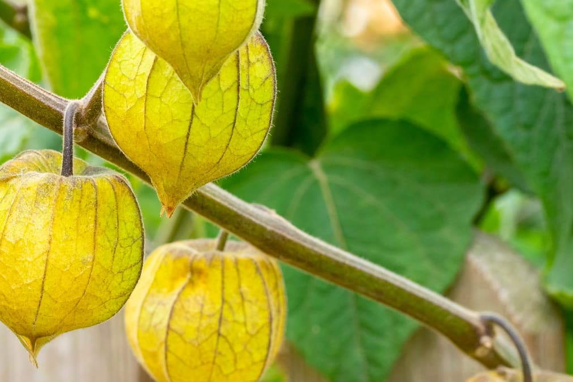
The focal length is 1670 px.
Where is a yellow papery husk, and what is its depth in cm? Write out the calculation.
Location: (53, 246)
Edge pixels: (21, 341), (82, 161)
Size in the image = √((82 - 21)² + (341 - 161)²) = 190 px
Physical size ≈ 3.2 cm
Distance from the camera = focal length · physical size / size in the image = 1670 · 3.2 / 190 = 28.1 cm
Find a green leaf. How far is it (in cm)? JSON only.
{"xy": [452, 33], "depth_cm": 38.3}
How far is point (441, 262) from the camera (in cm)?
41.5
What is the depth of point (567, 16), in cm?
25.9
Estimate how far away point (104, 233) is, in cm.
28.1
